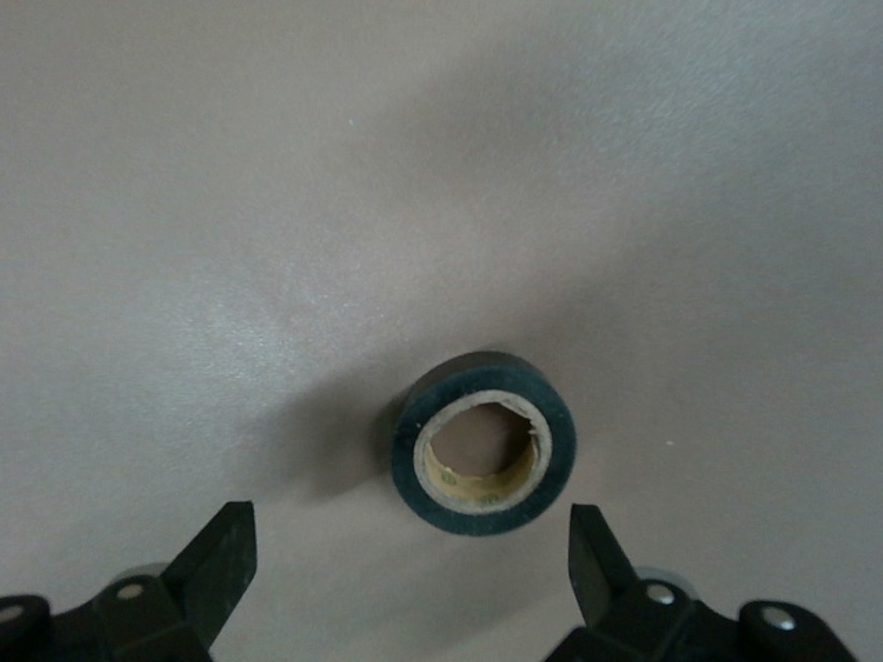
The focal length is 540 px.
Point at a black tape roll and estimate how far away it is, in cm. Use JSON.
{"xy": [461, 504], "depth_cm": 15.7}
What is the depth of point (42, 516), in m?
0.18
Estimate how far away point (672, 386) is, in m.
0.17
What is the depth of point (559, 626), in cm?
18.2
